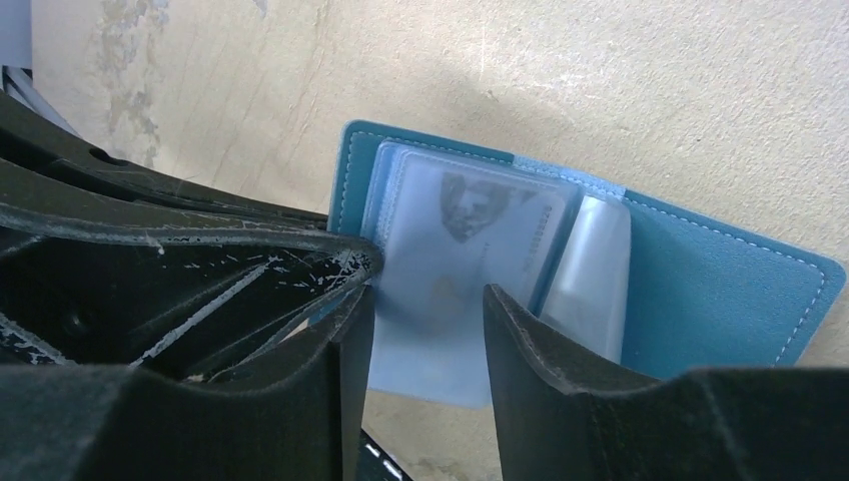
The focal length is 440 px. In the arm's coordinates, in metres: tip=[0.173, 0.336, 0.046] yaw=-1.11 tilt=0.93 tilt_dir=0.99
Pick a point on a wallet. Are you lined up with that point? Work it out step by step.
Wallet: at (732, 293)
Going straight down, the gripper lands at: (428, 292)
Offset right in the picture ~ 0.086 m
Offset up in the picture ~ 0.005 m
Picture right, in the arm's axes = (cos(yaw), sin(yaw)) = (cos(-1.11), sin(-1.11)) = (0.445, -0.896)
Picture up, in the arm's axes = (-sin(yaw), cos(yaw)) = (0.896, 0.445)
Move = offset right * picture right + offset up * picture up = 0.086 * (0.445, -0.896) + 0.005 * (0.896, 0.445) = (0.043, -0.075) m
New position = tip + move = (0.173, 0.336) + (0.043, -0.075) = (0.216, 0.261) m
Length of the move = sqrt(0.043**2 + (-0.075)**2) = 0.086 m
Lined up (within 0.02 m)? 0.086 >= 0.02, so no
